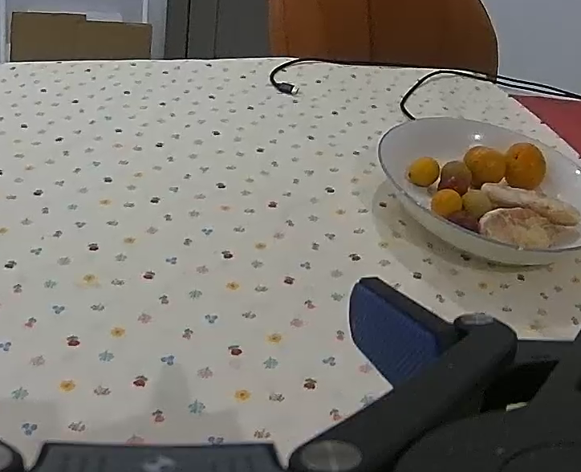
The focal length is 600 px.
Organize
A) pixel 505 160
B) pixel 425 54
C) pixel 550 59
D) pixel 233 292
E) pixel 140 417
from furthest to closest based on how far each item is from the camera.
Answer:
1. pixel 550 59
2. pixel 425 54
3. pixel 505 160
4. pixel 233 292
5. pixel 140 417

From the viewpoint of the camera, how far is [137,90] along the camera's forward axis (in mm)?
597

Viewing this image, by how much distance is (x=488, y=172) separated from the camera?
492 millimetres

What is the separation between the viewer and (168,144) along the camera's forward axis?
1.663ft

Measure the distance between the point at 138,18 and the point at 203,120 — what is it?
52.66 inches

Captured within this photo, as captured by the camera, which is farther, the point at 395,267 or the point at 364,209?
the point at 364,209

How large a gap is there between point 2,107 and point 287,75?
0.326m

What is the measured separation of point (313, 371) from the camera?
0.325 metres

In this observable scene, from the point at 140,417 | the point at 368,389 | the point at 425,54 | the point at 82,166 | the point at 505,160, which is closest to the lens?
the point at 140,417

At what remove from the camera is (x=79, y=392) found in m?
0.284

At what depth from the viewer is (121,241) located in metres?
0.389

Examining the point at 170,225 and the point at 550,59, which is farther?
the point at 550,59

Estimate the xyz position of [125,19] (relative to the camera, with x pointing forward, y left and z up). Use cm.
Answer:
(170.3, 49.7, 66.3)

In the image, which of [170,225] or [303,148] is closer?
[170,225]

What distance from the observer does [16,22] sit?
5.242ft

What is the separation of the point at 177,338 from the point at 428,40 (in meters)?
0.784

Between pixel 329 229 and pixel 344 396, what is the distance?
0.512 ft

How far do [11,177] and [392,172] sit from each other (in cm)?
30.0

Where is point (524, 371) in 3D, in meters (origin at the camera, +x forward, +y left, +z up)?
(0.096, -0.041, -0.024)

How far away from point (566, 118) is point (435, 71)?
19.0cm

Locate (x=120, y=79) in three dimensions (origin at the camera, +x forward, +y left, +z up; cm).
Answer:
(61.3, 18.2, 16.9)

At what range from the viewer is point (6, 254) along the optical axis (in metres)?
0.356

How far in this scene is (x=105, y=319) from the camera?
1.082ft
